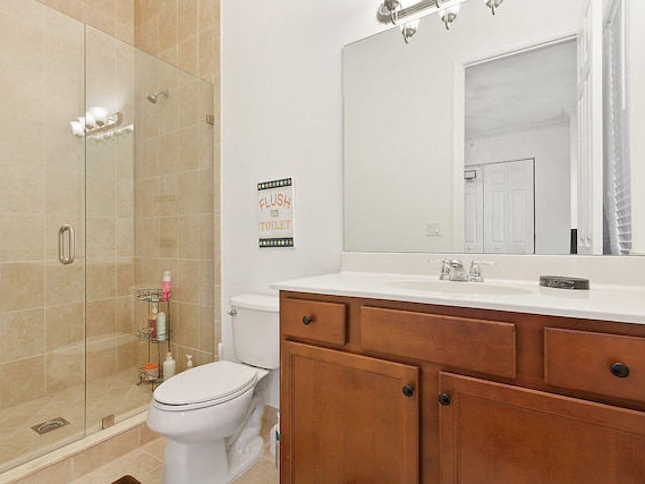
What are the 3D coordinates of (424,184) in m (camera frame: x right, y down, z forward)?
(0.42, -0.24, 1.42)

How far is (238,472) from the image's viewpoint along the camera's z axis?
148 cm

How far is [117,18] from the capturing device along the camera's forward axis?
2449mm

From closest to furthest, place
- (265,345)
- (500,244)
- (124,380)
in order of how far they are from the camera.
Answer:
(500,244)
(265,345)
(124,380)

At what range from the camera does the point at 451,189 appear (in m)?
1.36

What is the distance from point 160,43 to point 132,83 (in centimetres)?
58

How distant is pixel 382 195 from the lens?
4.94 ft

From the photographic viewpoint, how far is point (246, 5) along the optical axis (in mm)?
1928

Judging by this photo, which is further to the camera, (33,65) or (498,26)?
(33,65)

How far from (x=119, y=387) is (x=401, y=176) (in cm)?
189

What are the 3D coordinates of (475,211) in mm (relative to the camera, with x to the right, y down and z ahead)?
(578, -116, 1314)

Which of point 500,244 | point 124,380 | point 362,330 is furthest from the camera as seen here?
point 124,380

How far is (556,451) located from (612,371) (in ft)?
0.70

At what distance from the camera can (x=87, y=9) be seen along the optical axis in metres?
2.28

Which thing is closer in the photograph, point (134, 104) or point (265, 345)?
point (265, 345)

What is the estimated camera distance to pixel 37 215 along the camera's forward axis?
1729mm

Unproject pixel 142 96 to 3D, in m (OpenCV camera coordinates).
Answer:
(-1.08, -0.87, 2.01)

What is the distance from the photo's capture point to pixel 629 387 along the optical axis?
0.69 meters

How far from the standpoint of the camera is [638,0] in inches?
43.0

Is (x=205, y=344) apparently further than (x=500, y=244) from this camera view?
Yes

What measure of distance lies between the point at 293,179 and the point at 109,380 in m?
1.52

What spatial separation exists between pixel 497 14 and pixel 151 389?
244 centimetres

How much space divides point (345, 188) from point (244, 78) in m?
0.96
